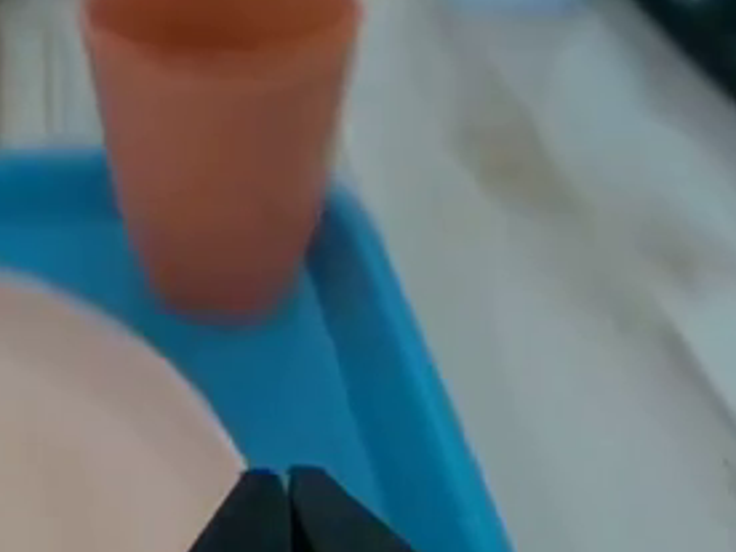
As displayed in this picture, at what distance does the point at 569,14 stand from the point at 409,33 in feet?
0.280

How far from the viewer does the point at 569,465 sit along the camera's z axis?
0.277 metres

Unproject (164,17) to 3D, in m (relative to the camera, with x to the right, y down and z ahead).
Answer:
(-0.062, -0.077, 0.262)

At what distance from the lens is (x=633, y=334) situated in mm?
322

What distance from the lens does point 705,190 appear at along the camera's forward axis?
38.8cm

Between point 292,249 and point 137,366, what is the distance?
0.228 feet

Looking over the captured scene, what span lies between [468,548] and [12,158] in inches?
8.53

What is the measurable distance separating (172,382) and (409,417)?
0.236ft

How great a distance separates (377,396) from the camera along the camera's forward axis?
275mm

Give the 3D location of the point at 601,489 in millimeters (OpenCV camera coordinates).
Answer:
(68, 64, 272)

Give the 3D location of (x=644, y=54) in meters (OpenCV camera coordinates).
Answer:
(0.127, -0.104, 0.462)

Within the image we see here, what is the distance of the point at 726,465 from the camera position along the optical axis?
0.938 ft

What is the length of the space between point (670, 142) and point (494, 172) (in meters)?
0.081

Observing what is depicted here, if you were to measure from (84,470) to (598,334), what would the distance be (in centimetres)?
18.2

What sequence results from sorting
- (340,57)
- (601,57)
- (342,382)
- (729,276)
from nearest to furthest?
(340,57)
(342,382)
(729,276)
(601,57)

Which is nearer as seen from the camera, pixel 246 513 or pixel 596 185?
pixel 246 513

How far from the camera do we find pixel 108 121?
250mm

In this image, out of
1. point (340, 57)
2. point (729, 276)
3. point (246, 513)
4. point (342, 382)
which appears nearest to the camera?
point (246, 513)

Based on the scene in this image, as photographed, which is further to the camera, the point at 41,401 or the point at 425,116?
the point at 425,116

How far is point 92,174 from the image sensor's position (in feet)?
1.064

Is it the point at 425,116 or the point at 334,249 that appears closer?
the point at 334,249

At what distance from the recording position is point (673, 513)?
270 millimetres

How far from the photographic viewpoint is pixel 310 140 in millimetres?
253
